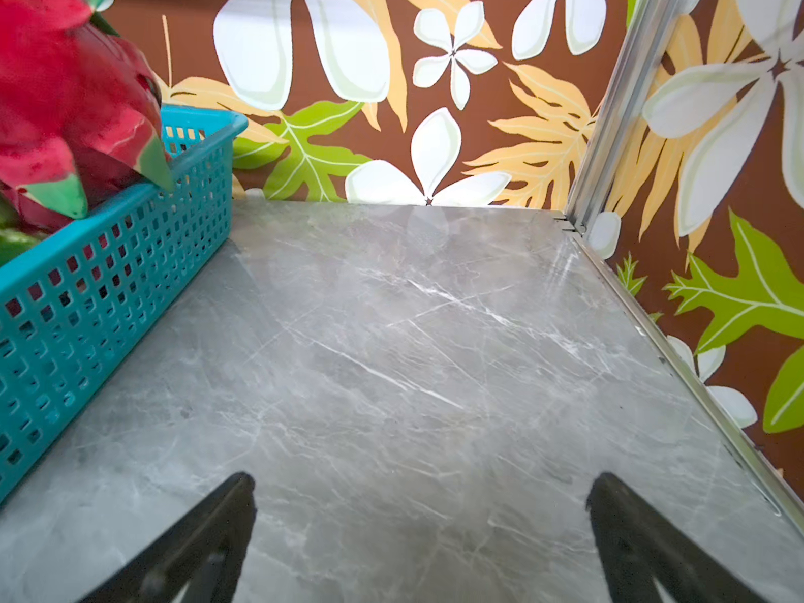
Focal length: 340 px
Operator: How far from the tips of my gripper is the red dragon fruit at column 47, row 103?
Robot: That's about 21.4 centimetres.
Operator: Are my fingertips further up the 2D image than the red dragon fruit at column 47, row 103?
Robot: No.
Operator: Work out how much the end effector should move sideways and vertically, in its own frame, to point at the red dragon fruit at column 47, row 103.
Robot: It's 16.3 centimetres to the left and 9.2 centimetres up.
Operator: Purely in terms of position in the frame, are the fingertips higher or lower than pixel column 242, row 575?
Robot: In the frame, the fingertips appear higher than pixel column 242, row 575.
